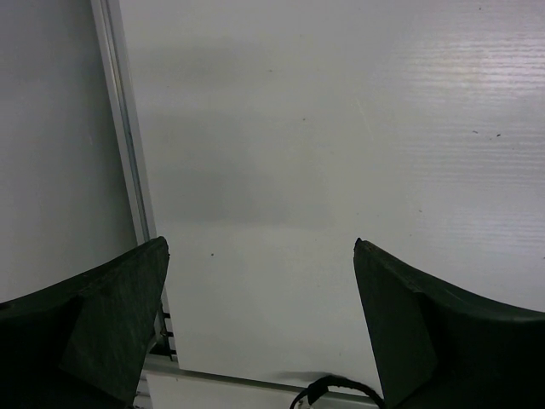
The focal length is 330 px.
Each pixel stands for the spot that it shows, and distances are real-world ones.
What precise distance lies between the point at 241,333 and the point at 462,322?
344 mm

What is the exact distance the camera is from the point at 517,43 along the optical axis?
0.761 ft

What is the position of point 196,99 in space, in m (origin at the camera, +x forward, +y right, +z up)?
(0.290, -0.069, 0.092)

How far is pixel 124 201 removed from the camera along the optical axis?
0.385m

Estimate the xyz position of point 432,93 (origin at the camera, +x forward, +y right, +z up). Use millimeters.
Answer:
(253, 120, 85)

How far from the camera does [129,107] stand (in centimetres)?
30.8

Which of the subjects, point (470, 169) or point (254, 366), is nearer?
point (470, 169)

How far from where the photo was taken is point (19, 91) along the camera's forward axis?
0.304 meters

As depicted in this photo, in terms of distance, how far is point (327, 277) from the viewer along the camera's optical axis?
1.077 ft

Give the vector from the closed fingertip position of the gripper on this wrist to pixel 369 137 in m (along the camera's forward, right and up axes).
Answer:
(0.125, 0.084, 0.074)

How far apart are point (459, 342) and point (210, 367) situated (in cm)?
39.8

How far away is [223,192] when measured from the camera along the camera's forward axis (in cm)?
31.8

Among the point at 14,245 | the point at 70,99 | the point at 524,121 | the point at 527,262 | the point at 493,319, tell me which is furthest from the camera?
the point at 70,99

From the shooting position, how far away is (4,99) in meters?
0.293

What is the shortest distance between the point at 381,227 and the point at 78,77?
12.84 inches

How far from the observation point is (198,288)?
36.5cm

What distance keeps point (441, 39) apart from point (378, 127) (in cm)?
7.4

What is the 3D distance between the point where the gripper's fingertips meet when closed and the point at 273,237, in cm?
17.5

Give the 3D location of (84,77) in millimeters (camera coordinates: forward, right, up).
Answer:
(325, -188, 126)

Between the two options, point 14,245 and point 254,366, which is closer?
point 14,245

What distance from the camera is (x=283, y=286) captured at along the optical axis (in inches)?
13.49

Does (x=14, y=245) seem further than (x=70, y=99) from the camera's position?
No

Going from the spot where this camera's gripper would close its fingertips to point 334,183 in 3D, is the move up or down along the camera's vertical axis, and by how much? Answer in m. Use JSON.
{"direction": "up", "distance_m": 0.037}

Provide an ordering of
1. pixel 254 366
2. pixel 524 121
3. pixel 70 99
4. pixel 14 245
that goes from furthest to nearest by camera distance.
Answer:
1. pixel 254 366
2. pixel 70 99
3. pixel 14 245
4. pixel 524 121

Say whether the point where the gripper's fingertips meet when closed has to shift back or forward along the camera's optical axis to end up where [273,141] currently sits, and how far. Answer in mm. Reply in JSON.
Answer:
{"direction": "forward", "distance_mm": 141}

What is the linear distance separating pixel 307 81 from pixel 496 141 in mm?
154

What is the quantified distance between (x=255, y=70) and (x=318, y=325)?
25.8 centimetres
